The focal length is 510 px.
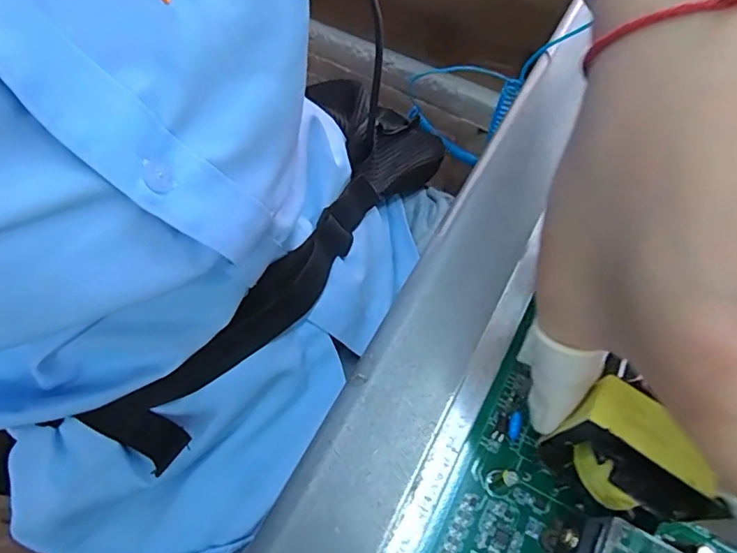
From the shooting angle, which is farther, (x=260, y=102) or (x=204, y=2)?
(x=260, y=102)

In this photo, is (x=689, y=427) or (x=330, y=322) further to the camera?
(x=330, y=322)

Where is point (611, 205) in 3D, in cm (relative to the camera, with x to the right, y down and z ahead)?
(5.4, -1.6, 11.5)

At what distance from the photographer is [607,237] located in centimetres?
11.6

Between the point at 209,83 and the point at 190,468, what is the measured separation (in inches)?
8.91

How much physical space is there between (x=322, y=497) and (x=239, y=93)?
146mm

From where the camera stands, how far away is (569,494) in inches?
7.10

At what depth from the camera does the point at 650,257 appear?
107 millimetres

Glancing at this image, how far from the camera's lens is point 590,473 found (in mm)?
160

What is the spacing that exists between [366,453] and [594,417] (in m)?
0.07

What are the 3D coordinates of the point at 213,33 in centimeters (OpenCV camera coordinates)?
(-5.3, -8.3, 17.6)

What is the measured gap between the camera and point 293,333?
31.2 cm

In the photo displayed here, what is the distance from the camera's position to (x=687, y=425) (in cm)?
10.7

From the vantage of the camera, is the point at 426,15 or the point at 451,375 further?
the point at 426,15

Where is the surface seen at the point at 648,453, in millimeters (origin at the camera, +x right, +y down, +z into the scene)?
(74, 47, 135)

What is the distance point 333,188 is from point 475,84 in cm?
34.2

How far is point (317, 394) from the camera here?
32.7 cm

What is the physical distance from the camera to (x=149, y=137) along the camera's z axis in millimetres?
178

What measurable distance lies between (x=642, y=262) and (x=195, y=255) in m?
0.17

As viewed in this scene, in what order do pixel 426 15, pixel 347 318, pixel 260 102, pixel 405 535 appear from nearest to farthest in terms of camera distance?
1. pixel 405 535
2. pixel 260 102
3. pixel 347 318
4. pixel 426 15

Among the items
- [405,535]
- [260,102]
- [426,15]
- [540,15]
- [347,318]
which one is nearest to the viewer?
[405,535]

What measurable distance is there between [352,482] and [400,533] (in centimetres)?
2.3

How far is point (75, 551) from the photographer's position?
31.4 cm
